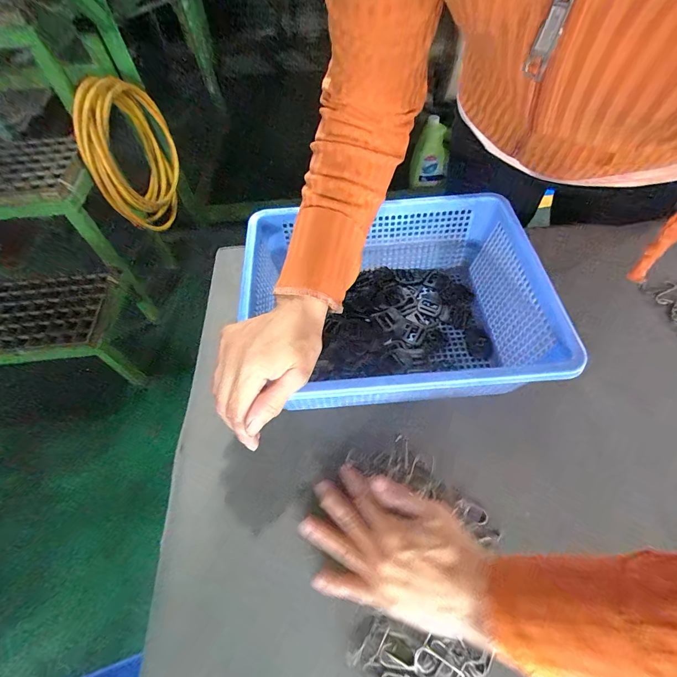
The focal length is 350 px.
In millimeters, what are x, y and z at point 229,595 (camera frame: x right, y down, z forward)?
(-92, 218, 300)

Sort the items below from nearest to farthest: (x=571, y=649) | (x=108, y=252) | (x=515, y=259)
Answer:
(x=571, y=649) → (x=515, y=259) → (x=108, y=252)

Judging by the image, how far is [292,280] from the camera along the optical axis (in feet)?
1.013

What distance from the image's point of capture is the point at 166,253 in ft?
4.465

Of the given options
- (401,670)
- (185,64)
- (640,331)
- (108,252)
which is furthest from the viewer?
(185,64)

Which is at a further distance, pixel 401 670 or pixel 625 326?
pixel 625 326

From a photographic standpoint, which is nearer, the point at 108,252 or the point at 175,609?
the point at 175,609

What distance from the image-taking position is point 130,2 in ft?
5.452

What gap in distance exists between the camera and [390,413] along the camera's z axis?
1.242 ft

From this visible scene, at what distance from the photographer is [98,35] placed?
3.520 feet

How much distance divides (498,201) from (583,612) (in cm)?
37.4

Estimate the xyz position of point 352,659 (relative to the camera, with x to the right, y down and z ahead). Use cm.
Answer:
(1.1, 24.9, 27.6)

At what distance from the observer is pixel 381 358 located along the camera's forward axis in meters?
0.408

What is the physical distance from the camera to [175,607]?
0.291 metres

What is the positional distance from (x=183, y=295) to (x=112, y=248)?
0.386 metres

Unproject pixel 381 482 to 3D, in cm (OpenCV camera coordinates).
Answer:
(3.7, 12.3, 30.4)

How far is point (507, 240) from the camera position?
0.397 m

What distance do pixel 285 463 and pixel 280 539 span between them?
0.216 ft

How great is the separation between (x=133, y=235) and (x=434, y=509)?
125.8cm

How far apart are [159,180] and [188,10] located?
1.384 meters

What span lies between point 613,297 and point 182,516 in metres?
0.570

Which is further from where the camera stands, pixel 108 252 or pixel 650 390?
pixel 108 252

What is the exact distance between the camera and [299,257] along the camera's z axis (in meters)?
0.310
